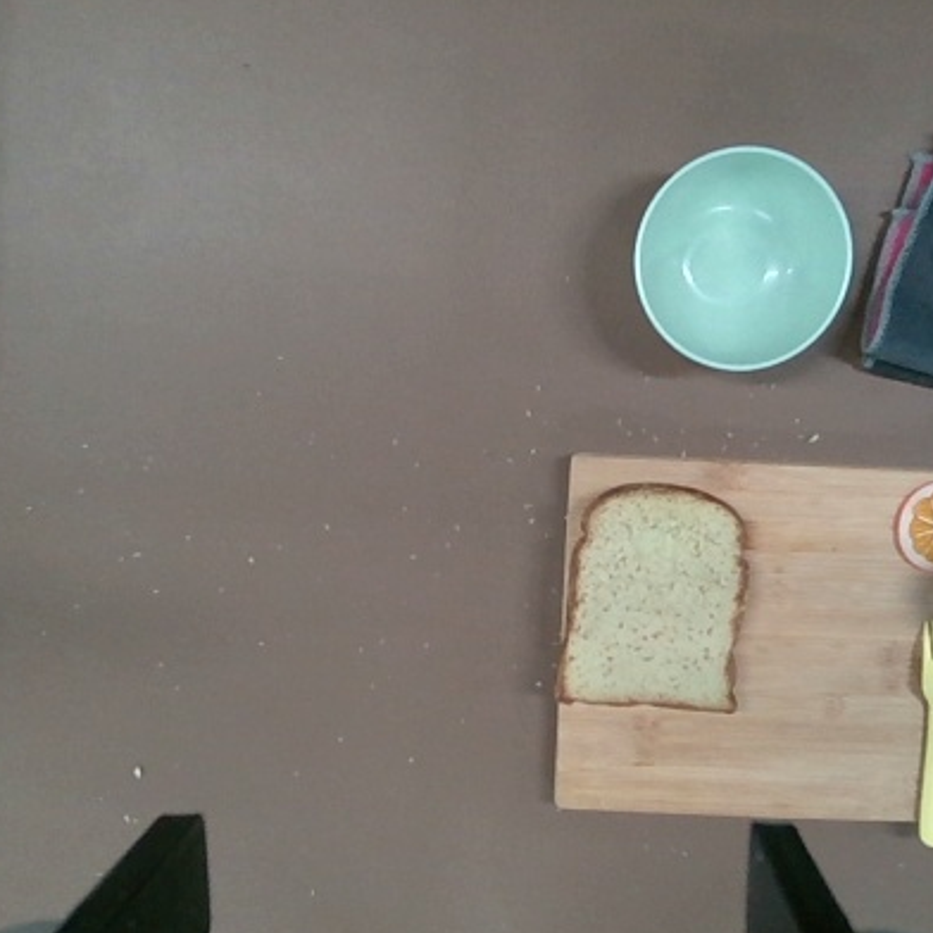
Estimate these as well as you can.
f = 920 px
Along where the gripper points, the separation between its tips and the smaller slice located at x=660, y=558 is 41.2 cm.
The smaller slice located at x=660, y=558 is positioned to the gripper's right.
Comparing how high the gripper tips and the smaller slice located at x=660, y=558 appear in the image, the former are lower.
